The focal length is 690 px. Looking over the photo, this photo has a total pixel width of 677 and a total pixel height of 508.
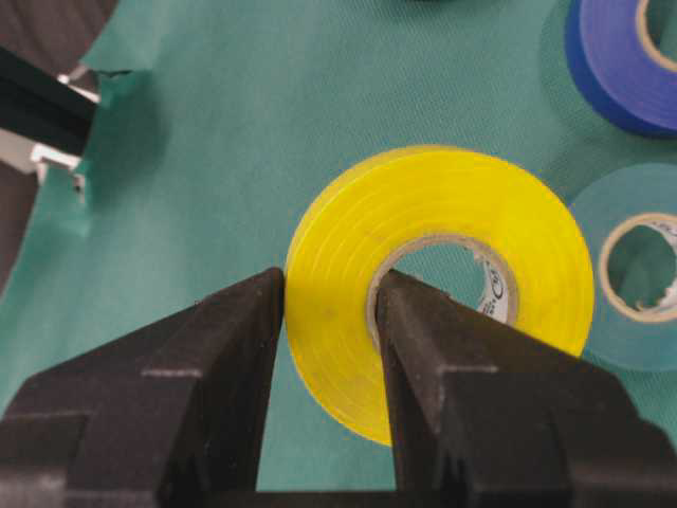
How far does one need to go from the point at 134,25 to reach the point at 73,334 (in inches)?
4.52

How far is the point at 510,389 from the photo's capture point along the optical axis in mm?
84

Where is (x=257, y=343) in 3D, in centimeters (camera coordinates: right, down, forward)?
(-1.5, 1.6, 13.5)

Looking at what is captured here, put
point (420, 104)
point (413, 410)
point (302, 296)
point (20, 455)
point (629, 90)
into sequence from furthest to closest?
point (420, 104) > point (629, 90) > point (302, 296) > point (413, 410) > point (20, 455)

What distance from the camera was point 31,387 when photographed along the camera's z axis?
8.5 cm

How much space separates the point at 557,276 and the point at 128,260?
0.526 feet

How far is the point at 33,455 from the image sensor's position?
7.8 centimetres

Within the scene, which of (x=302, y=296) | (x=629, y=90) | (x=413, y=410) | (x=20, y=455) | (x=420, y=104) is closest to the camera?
(x=20, y=455)

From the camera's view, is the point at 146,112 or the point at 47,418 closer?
the point at 47,418

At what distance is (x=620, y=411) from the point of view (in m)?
0.080

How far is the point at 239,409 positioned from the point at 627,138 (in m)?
0.184

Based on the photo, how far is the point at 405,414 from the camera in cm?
12.4

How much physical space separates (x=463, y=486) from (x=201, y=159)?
0.189m

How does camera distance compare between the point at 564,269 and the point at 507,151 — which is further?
the point at 507,151

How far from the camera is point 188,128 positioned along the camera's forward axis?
0.817 ft

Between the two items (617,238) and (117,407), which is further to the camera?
(617,238)

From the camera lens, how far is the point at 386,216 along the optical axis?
14.2cm

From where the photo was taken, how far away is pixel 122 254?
9.88 inches

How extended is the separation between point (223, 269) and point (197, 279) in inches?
0.41

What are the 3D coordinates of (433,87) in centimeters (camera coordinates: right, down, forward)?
(3.5, -6.3, 24.6)

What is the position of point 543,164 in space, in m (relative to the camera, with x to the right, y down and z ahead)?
(0.074, -0.036, 0.244)

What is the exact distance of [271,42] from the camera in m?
0.247

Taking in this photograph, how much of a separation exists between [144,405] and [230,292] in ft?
0.164
